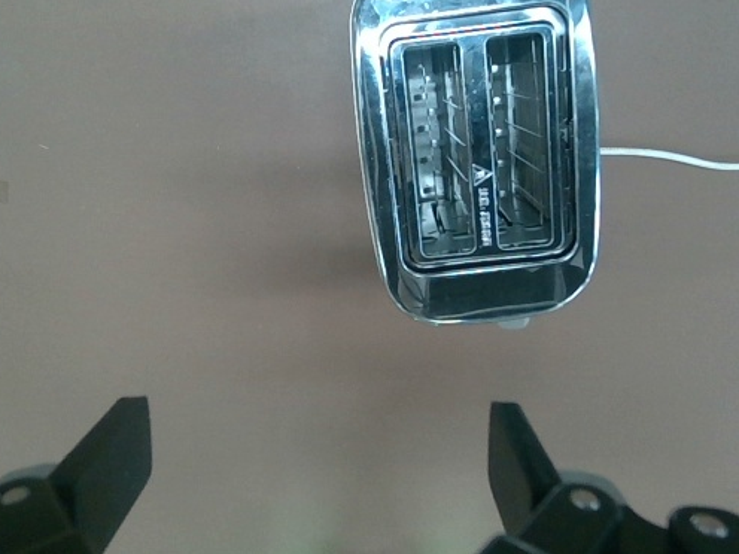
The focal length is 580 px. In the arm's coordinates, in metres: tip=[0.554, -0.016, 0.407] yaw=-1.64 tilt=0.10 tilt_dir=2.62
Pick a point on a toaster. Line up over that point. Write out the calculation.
Toaster: at (479, 186)
Where the gripper would land: (366, 177)
Offset right in the picture ≈ 0.080 m
Offset up in the picture ≈ 0.024 m
Picture right, in the arm's axes = (cos(yaw), sin(yaw)) = (cos(-1.64), sin(-1.64)) = (-0.069, -0.998)
Picture up, in the arm's axes = (-sin(yaw), cos(yaw)) = (0.998, -0.069)
Move = offset right × picture right + offset up × picture up = 0.080 × (-0.069, -0.998) + 0.024 × (0.998, -0.069) = (0.018, -0.081) m
Goal = tip + move = (0.554, -0.016) + (0.018, -0.081) = (0.572, -0.097) m
Length of the move = √(0.018² + (-0.081)²) = 0.083 m
Already lined up (within 0.02 m)? 0.083 ≥ 0.02, so no
